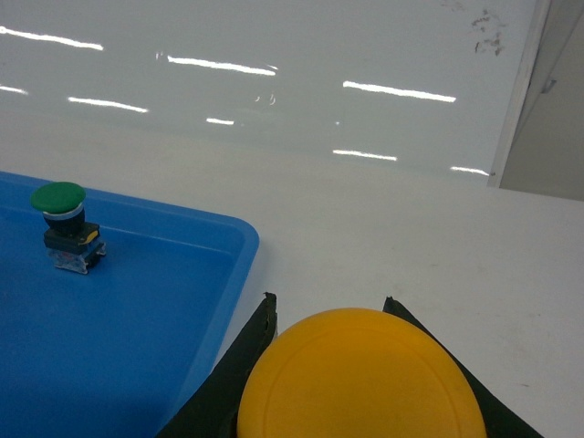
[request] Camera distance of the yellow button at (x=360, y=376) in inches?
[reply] It's 2.5 in away.
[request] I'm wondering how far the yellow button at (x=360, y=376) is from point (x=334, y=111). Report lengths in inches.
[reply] I get 21.0 in.
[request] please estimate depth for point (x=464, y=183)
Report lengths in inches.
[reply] 21.8 in from the camera.
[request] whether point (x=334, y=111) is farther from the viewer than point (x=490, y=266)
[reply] yes
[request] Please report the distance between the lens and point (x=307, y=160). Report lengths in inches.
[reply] 21.8 in from the camera.
